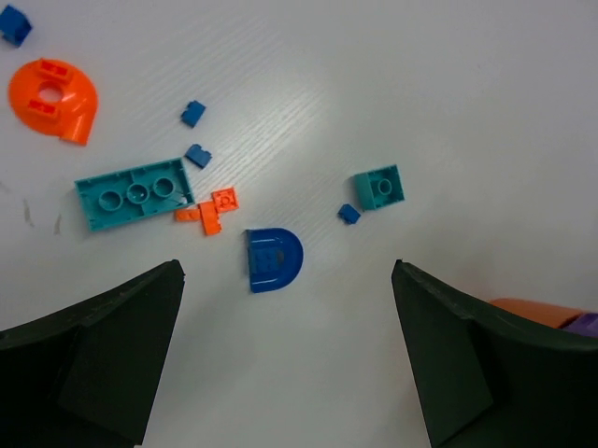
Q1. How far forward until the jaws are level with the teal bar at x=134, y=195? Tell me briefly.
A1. Roughly 3.3 inches.

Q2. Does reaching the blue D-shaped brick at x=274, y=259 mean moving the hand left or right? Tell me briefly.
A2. The answer is left.

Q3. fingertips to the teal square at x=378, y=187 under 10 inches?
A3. Yes.

